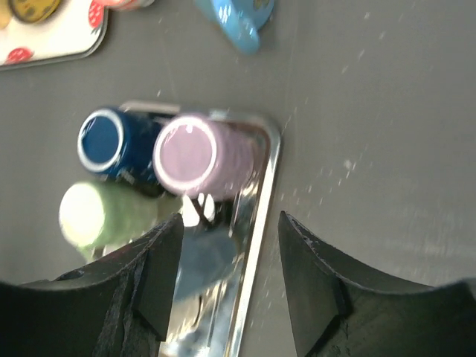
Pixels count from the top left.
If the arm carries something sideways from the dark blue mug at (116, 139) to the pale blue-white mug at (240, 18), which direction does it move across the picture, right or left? right
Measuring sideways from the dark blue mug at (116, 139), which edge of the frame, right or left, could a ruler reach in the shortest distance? left
